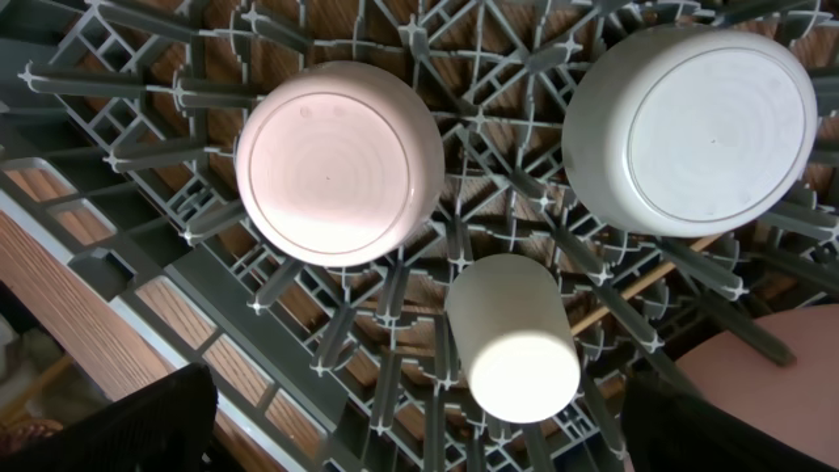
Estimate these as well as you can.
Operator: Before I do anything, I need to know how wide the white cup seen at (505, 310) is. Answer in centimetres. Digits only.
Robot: 6
